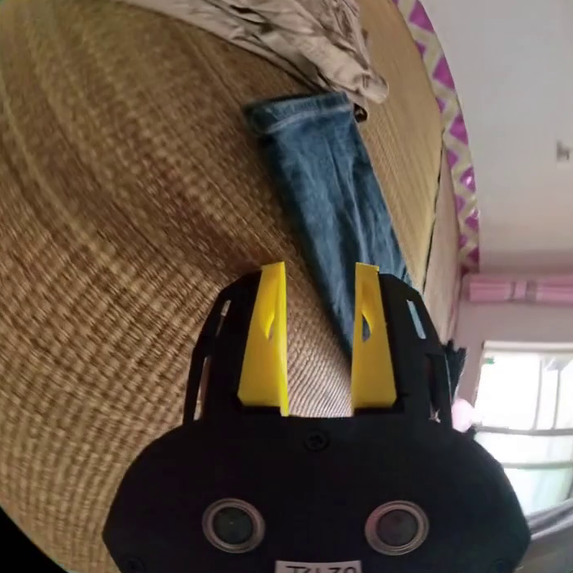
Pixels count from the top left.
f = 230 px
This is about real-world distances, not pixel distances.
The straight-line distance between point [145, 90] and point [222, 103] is 6.5cm.
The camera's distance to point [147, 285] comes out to 13.4cm.
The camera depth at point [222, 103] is 14.9cm.
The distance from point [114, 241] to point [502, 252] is 252.2cm.
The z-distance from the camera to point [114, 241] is 11.7cm.
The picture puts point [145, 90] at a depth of 10.8cm.
